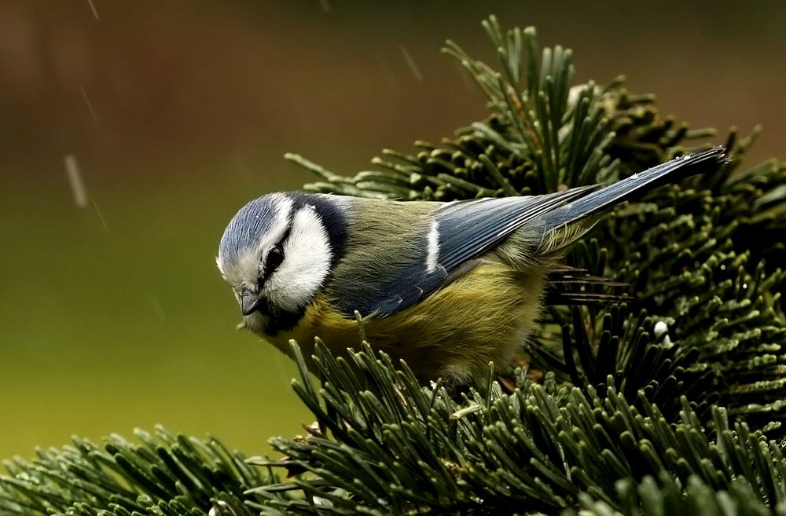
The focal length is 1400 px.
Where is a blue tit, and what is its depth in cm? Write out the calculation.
Position in the image: (413, 269)
Edge pixels: (232, 289), (723, 159)
Size in pixels = sqrt((723 - 232)^2 + (289 - 159)^2) = 508 px
Physical size: about 11.3 cm
Distance from the camera = focal length * physical size / size in pixels = 1400 * 11.3 / 508 = 31.1 cm
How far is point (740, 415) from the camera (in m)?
0.258
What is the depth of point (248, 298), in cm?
30.9
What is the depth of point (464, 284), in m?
0.317
